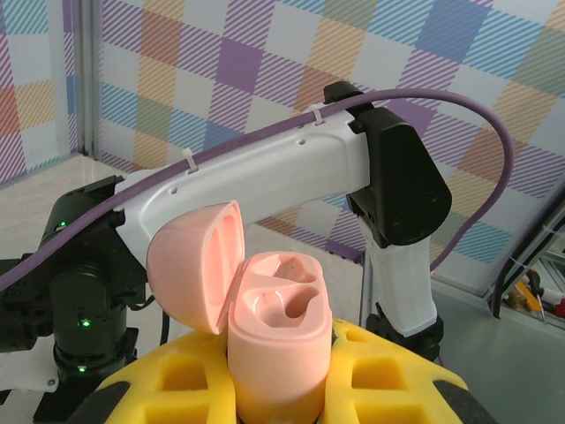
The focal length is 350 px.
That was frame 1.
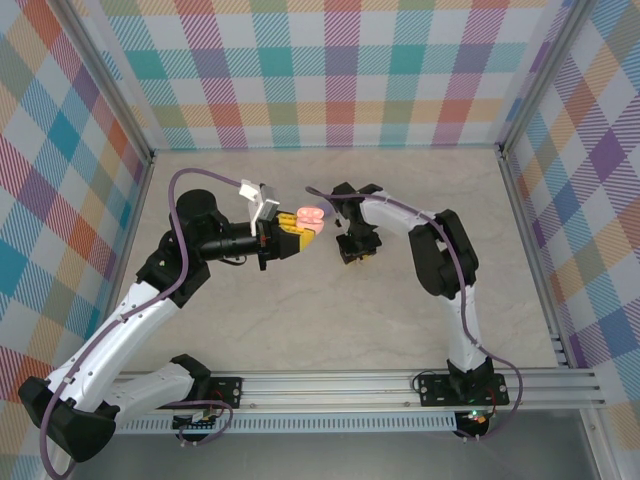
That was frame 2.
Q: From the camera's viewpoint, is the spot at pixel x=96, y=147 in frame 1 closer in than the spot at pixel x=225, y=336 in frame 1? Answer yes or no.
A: no
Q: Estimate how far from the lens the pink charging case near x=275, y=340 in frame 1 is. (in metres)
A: I'd estimate 0.058 m.
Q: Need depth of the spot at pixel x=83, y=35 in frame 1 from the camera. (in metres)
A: It's about 0.721 m away.
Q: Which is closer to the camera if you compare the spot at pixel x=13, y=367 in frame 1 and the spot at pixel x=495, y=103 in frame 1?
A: It's the spot at pixel x=13, y=367 in frame 1.
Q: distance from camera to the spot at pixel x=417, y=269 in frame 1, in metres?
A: About 0.363 m.
